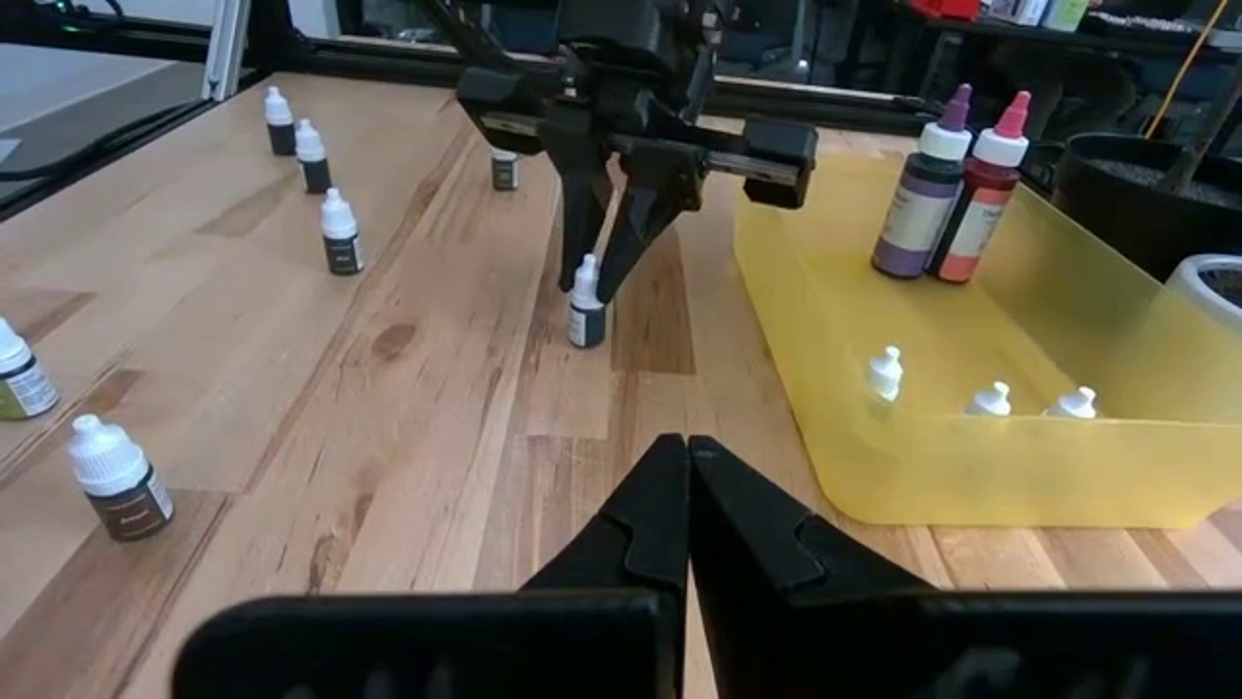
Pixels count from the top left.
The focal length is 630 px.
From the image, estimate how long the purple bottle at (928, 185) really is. 12.3 cm
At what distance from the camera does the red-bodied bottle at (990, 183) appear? 38.9 cm
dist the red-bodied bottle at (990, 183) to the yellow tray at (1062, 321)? 9.5 cm
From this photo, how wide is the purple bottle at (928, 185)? 3.6 cm
